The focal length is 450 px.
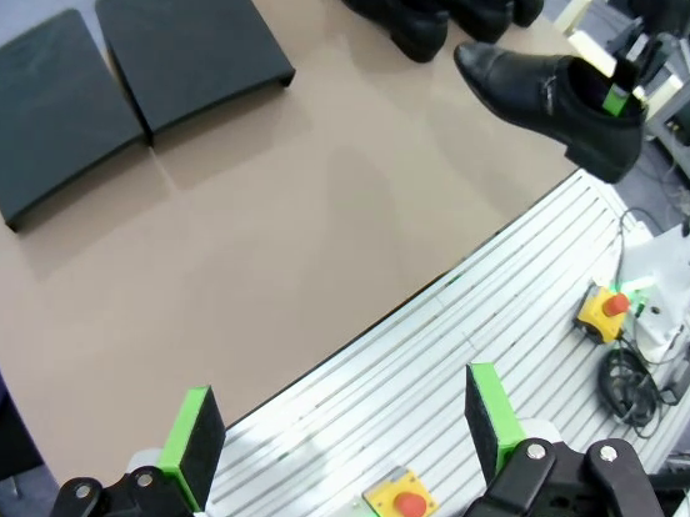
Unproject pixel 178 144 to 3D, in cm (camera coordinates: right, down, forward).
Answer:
(-22.9, -15.8, 58.4)

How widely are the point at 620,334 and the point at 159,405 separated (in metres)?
0.796

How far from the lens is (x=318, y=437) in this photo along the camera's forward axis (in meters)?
0.630

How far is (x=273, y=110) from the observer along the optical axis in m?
0.631

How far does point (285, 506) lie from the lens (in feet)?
1.920

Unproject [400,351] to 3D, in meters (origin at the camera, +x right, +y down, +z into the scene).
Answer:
(0.087, 0.145, 0.696)

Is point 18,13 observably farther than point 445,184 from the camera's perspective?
Yes

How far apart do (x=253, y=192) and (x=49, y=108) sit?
0.298 meters

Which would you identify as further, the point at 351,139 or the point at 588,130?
the point at 351,139

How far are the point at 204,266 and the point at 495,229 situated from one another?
1.341 ft

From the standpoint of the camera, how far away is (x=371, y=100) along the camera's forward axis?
0.672m

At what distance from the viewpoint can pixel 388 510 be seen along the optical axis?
1.817ft

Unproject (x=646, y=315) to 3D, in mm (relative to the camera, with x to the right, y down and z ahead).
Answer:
(602, 113, 762)

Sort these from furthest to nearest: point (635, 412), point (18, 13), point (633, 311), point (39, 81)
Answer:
point (18, 13) → point (633, 311) → point (635, 412) → point (39, 81)

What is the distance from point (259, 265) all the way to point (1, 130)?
38.7 centimetres

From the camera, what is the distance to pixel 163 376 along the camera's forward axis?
485 mm

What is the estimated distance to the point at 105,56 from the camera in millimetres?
587

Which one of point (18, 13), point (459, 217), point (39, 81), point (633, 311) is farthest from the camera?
point (18, 13)

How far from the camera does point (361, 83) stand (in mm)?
680

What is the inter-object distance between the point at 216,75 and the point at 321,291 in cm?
31.6

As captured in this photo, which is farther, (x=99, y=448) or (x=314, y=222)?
(x=314, y=222)

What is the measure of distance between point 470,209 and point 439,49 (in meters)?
0.287

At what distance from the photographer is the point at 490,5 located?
0.715m
